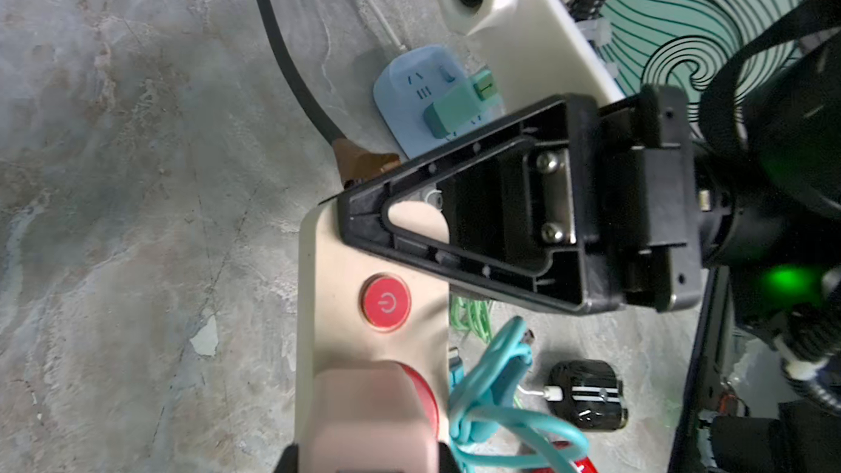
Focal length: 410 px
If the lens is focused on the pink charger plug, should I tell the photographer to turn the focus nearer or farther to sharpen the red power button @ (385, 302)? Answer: Farther.
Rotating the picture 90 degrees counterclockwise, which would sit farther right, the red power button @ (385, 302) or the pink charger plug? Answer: The pink charger plug.
